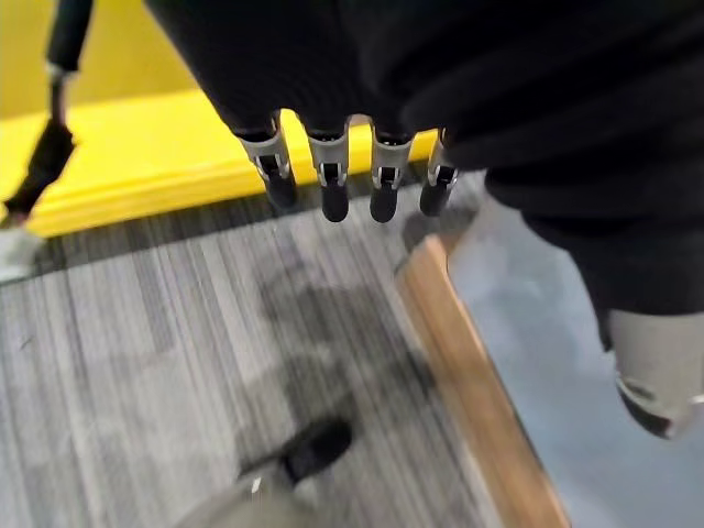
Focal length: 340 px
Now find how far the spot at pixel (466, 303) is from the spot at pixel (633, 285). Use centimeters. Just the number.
38.5
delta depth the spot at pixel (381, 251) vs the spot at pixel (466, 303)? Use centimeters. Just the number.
19.9
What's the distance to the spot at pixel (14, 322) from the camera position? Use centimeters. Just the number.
53.1
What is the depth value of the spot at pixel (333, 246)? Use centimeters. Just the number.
66.8
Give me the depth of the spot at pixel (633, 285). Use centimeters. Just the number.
10.7
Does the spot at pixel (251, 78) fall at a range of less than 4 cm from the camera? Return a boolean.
False
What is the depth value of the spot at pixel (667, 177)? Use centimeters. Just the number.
7.2
